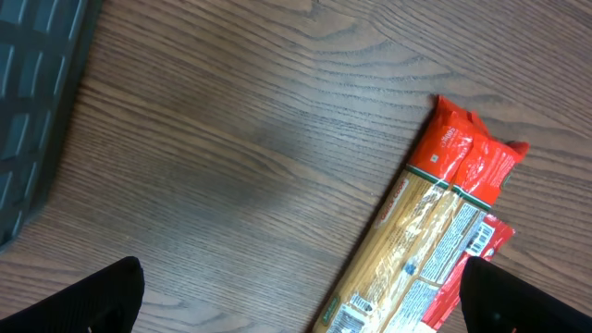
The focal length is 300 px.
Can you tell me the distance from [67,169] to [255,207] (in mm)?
158

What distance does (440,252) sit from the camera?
10.13 inches

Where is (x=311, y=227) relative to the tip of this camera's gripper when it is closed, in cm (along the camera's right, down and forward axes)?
(1.4, 2.1, 18.3)

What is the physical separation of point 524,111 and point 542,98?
0.79 inches

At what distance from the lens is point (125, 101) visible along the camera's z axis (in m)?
0.240

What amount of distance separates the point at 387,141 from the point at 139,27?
0.224 metres

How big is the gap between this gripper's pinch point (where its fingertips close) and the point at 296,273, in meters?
0.202

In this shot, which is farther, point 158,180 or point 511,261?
point 511,261

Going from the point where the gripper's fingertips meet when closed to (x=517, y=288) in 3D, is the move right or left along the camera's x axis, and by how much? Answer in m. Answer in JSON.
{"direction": "right", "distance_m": 0.055}

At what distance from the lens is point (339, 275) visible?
0.291 m

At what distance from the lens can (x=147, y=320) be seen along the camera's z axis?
28.0cm

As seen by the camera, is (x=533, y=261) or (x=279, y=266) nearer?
(x=279, y=266)

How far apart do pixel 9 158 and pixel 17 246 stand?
0.412 ft

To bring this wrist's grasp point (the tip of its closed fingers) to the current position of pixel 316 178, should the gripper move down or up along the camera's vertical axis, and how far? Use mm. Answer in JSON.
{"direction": "up", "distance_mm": 24}

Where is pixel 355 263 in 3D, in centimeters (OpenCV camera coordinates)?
(5.3, 8.7, 27.2)

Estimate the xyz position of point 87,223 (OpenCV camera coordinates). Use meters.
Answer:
(-0.181, 0.048, 0.256)

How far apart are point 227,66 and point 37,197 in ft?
0.592

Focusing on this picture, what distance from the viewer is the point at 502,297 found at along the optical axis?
0.238ft

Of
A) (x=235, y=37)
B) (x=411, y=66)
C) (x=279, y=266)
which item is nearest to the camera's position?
(x=235, y=37)

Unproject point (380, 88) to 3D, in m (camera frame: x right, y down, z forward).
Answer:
(0.072, -0.069, 0.261)

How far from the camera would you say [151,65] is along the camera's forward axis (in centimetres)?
23.7

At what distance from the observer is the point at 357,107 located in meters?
0.262

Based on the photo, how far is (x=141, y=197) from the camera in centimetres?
25.7

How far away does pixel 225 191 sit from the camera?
263 millimetres

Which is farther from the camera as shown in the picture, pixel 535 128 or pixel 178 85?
pixel 535 128

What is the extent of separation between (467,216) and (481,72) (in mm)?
130

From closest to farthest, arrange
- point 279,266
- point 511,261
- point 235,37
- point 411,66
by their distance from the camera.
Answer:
point 235,37
point 411,66
point 279,266
point 511,261
